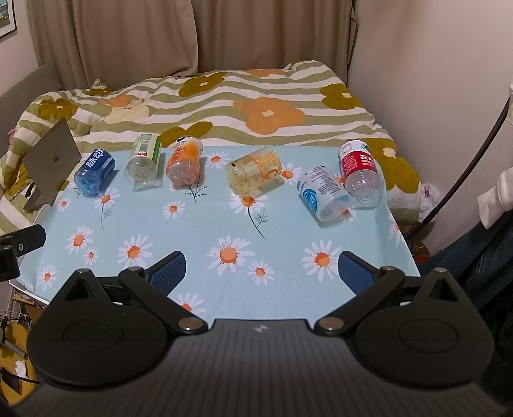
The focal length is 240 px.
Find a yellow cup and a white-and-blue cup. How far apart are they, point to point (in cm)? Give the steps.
Yellow cup: pixel (253, 172), depth ≈ 37.6 cm
White-and-blue cup: pixel (322, 194), depth ≈ 33.8 cm
Difference in the image plane ≈ 10.7 cm
Depth difference = 37.6 - 33.8 = 3.8 cm
Total distance = √(difference in the image plane² + depth difference²) = √(10.7² + 3.8²) = 11.4 cm
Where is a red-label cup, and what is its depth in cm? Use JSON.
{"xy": [361, 173], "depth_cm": 36.4}
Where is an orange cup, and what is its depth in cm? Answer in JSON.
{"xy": [185, 162], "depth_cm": 39.0}
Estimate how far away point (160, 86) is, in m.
1.169
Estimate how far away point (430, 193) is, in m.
0.729
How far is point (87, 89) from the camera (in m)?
1.237
